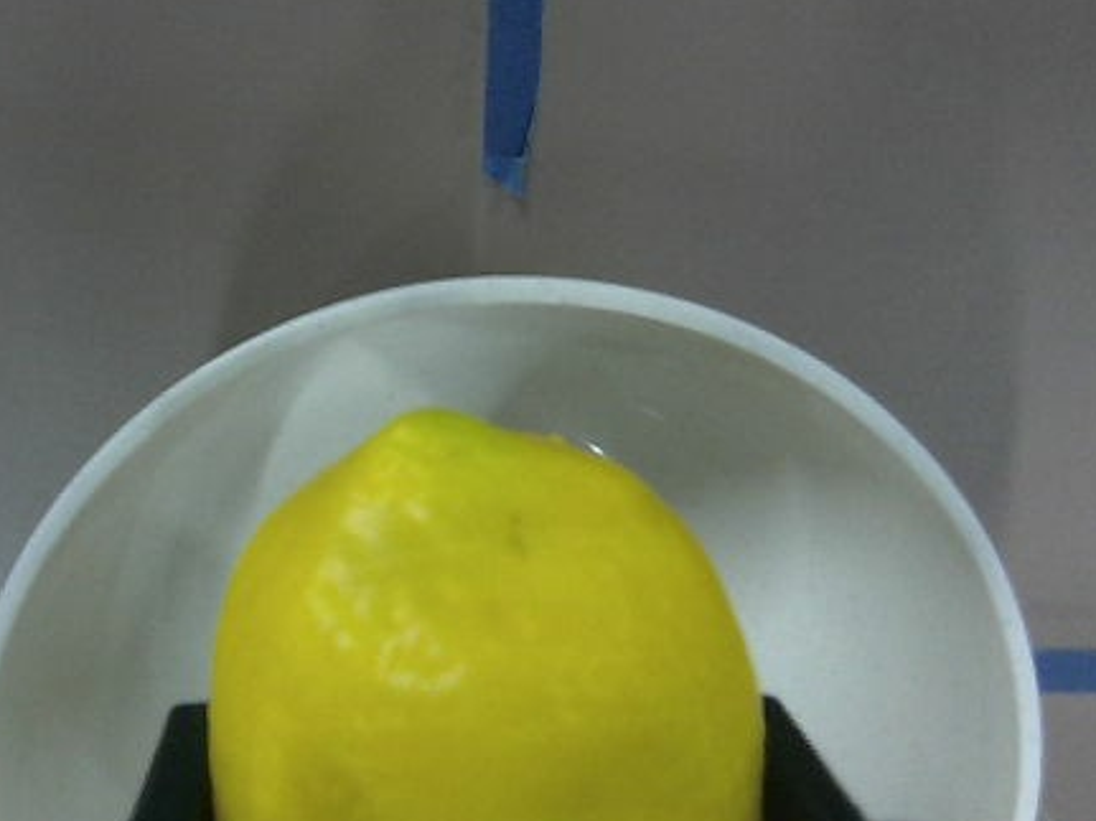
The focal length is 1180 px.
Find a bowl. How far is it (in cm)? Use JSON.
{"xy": [873, 598], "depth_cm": 20.9}
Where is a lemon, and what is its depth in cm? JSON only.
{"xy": [489, 710], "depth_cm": 13.1}
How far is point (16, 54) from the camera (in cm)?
21.8
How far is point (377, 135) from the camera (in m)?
0.218
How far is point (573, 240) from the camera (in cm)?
22.1
